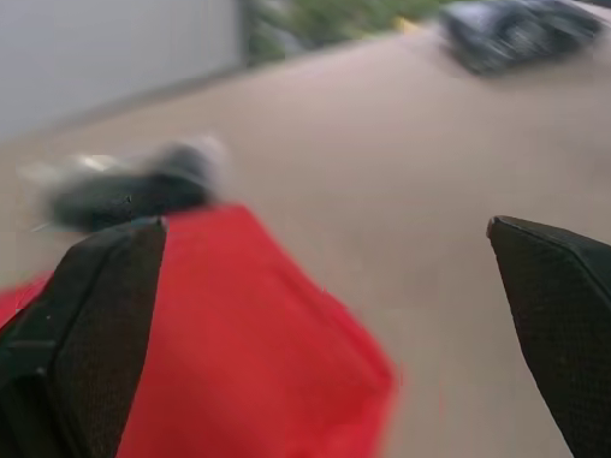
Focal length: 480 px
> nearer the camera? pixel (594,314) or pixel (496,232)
pixel (594,314)
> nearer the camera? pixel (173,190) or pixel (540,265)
pixel (540,265)
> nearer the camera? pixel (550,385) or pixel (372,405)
pixel (550,385)
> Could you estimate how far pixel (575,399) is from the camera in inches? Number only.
2.9
